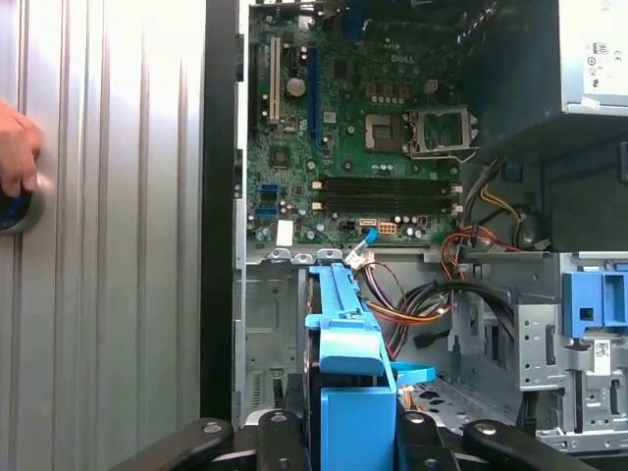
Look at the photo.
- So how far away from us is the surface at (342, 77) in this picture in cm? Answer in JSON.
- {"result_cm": 41.4}
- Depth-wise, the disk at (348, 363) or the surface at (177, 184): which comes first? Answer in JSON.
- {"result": "disk at (348, 363)"}
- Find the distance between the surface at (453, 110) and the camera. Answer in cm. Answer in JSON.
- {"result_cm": 41.0}
